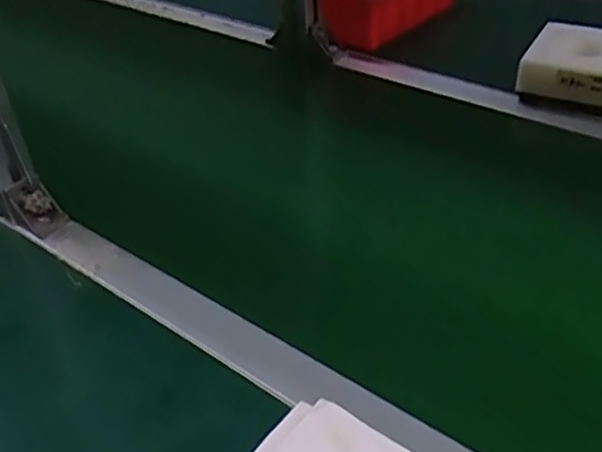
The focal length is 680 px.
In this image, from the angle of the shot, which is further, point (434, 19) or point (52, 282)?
point (434, 19)

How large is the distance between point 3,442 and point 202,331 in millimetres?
157

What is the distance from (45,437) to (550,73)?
604 millimetres

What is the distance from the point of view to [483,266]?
0.957m

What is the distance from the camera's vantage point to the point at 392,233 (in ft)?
3.124

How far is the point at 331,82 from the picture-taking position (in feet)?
2.936

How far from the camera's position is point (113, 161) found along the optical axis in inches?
33.42

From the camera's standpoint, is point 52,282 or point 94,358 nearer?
point 94,358

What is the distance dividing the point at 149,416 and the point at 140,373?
39mm

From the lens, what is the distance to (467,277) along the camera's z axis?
96.8cm

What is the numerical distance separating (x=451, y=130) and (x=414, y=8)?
17.1 centimetres

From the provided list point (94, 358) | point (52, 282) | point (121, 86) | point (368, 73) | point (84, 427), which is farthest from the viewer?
point (368, 73)

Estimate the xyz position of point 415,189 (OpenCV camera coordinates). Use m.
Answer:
(0.159, -0.051, 0.943)

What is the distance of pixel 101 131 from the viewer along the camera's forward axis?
0.803 meters

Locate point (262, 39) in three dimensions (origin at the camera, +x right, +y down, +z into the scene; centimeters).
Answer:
(-5.3, -25.3, 92.6)

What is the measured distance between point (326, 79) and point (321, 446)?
583 mm

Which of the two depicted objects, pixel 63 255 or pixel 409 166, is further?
pixel 409 166

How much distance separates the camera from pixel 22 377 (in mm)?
489

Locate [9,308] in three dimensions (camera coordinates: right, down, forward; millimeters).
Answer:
(-236, 67, 543)

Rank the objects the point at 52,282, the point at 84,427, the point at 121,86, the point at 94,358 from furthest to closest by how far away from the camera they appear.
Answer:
the point at 121,86 → the point at 52,282 → the point at 94,358 → the point at 84,427

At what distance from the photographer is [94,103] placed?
76.3 centimetres

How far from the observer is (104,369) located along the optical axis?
48.5cm

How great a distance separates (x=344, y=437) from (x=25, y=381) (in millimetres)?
239
